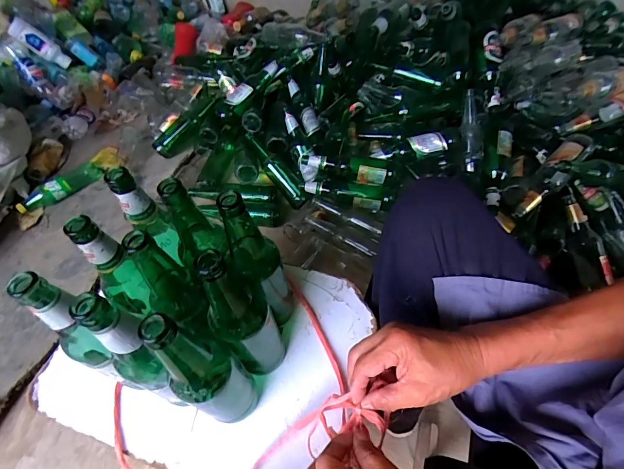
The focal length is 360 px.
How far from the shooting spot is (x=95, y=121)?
1.211 meters

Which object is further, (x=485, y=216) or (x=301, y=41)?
(x=301, y=41)

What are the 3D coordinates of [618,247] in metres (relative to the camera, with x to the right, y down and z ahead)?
(0.702, 0.030, 0.824)

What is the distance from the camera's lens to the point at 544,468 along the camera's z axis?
30.5 cm

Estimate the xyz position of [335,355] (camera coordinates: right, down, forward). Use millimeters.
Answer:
(34, 174, 517)

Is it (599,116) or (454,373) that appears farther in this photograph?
(599,116)

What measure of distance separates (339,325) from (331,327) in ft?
0.042

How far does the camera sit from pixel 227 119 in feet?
3.612

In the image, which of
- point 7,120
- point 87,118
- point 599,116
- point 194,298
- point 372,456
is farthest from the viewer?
point 87,118

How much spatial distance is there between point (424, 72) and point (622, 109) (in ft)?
1.616

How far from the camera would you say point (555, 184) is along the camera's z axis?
826 millimetres

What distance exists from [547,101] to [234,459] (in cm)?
103.2

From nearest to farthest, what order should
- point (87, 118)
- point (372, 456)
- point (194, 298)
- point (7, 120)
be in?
1. point (372, 456)
2. point (194, 298)
3. point (7, 120)
4. point (87, 118)

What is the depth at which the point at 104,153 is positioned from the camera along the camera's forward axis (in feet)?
3.680

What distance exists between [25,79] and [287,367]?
1.330m

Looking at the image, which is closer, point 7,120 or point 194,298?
point 194,298

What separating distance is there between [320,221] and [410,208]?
1.478 feet

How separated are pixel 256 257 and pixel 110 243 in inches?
6.14

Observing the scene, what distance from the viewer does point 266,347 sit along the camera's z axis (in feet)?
1.508

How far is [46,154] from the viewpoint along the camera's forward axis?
1.139 meters

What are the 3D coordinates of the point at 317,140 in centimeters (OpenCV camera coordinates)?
(1.6, -27.3, 105.1)

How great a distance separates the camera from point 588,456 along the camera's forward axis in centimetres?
30.5

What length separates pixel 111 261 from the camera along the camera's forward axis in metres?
0.388
